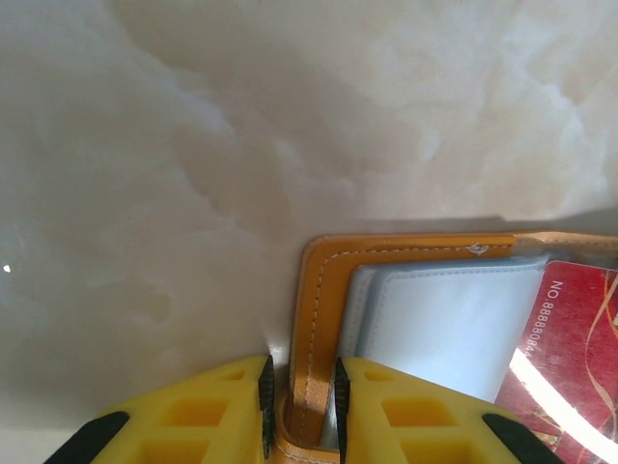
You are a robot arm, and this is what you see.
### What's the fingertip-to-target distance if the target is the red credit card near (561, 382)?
Approximately 3.5 inches.

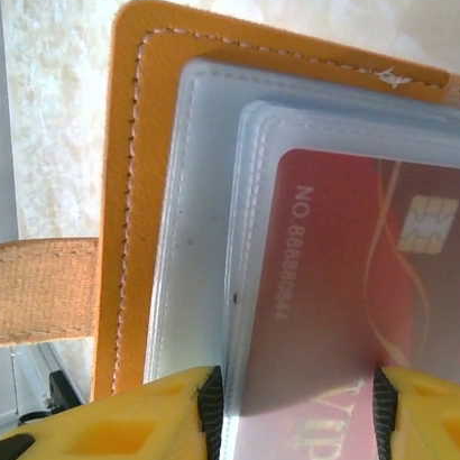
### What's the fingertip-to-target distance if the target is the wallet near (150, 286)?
Approximately 1.5 inches.

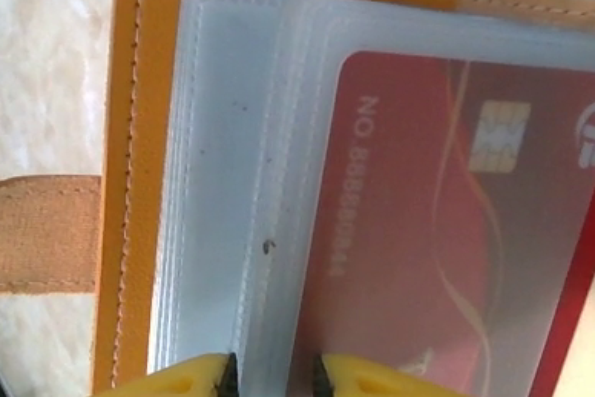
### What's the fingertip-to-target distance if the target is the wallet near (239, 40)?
Approximately 2.1 inches.

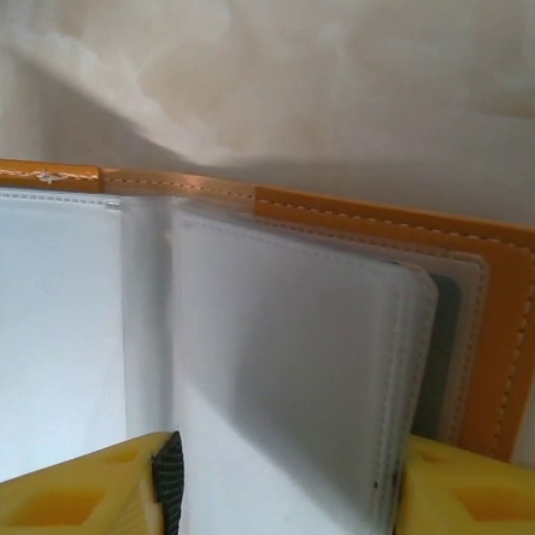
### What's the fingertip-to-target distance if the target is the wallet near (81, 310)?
Approximately 2.3 inches.

